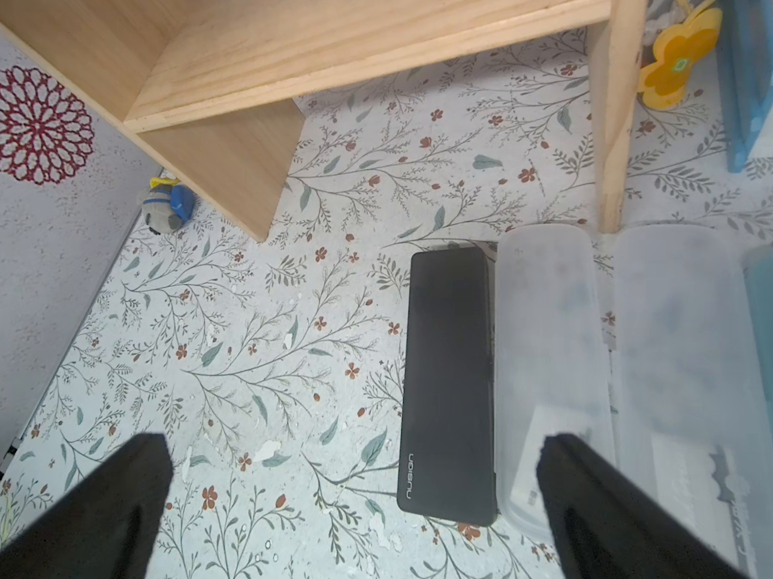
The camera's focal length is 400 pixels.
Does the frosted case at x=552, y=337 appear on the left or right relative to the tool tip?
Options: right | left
right
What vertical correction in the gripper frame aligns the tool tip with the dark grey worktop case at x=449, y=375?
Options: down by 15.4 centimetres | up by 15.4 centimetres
down by 15.4 centimetres
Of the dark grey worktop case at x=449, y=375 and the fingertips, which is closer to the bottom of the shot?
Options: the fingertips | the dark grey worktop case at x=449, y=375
the fingertips
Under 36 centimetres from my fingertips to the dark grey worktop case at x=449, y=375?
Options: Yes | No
Yes
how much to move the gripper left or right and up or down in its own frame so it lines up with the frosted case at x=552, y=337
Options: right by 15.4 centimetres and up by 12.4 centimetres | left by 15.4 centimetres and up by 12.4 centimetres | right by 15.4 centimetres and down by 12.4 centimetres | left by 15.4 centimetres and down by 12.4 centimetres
right by 15.4 centimetres and down by 12.4 centimetres
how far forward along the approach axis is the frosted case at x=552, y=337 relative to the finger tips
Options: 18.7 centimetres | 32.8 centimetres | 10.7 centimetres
18.7 centimetres
